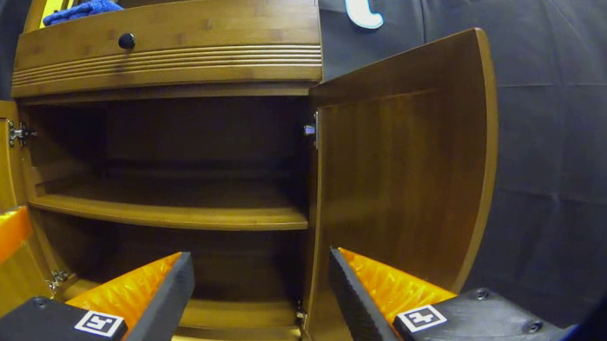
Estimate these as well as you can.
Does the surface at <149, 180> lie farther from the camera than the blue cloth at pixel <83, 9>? yes
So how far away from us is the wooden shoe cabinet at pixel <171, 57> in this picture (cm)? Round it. 33 cm
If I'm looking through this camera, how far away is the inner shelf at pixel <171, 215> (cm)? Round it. 42 cm
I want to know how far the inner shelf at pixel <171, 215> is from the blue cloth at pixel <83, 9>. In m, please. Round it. 0.47 m
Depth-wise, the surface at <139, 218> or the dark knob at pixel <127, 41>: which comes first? the dark knob at pixel <127, 41>
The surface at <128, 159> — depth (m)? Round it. 0.70 m
